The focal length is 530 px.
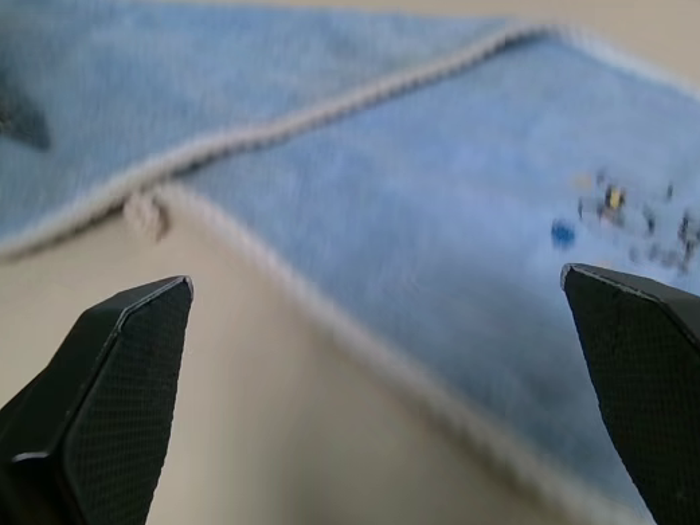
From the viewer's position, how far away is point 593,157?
9.55 inches

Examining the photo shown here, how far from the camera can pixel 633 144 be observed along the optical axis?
252mm

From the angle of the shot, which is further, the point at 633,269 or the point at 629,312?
the point at 633,269

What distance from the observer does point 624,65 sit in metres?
0.294

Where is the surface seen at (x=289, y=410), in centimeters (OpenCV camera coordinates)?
(-1.8, 4.3, 15.4)

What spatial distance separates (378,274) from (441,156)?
74mm

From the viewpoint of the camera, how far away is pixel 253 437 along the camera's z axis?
0.148m

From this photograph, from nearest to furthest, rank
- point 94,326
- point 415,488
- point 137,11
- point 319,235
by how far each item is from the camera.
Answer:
1. point 94,326
2. point 415,488
3. point 319,235
4. point 137,11

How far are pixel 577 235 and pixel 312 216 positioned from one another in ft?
0.336

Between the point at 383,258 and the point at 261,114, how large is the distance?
91 millimetres

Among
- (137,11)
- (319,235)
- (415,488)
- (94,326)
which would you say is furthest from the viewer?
(137,11)

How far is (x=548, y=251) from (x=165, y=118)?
6.46 inches

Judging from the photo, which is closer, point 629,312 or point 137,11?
point 629,312

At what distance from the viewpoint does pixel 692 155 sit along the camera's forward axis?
252 millimetres

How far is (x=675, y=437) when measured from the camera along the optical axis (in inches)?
2.83

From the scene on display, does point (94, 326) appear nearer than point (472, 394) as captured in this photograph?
Yes

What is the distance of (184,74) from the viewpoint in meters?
0.244

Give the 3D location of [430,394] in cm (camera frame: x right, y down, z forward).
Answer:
(2.4, 4.0, 16.0)

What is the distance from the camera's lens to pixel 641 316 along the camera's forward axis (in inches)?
3.17

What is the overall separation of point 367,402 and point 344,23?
220 millimetres

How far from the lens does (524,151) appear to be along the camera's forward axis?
0.241 metres

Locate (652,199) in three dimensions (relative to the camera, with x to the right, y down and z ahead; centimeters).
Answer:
(12.7, -2.7, 22.8)

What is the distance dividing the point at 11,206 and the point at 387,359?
149mm
